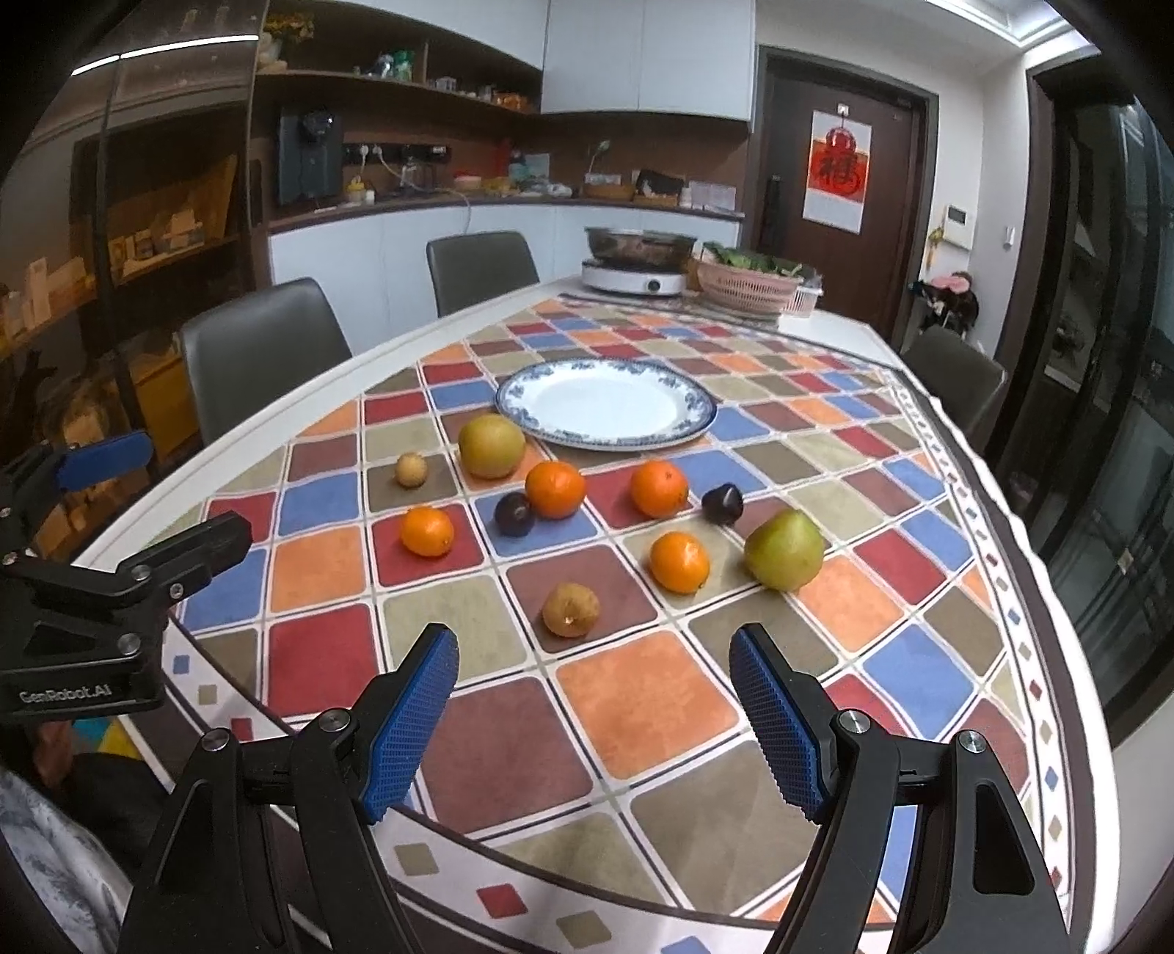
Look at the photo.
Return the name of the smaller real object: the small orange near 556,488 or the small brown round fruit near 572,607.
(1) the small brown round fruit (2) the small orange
1

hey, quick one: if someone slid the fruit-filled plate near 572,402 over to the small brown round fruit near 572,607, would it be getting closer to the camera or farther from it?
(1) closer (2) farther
1

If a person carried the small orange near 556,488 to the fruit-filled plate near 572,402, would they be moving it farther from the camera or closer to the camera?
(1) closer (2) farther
2

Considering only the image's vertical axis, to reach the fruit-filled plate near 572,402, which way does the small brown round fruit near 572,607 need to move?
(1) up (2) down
1

